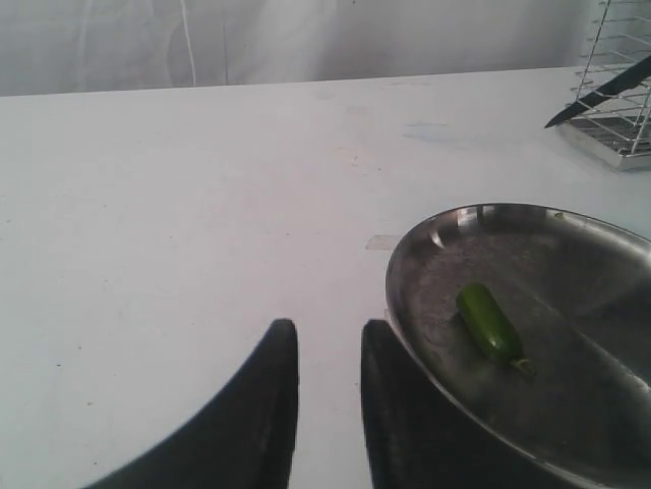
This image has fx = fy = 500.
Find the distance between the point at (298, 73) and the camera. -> roughly 0.769 m
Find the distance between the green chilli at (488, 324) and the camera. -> roughly 0.315 m
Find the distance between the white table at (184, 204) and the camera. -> roughly 0.449 m
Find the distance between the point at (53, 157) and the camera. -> roughly 0.512 m
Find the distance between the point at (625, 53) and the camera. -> roughly 0.879 m
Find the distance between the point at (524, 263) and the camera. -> roughly 0.400 m
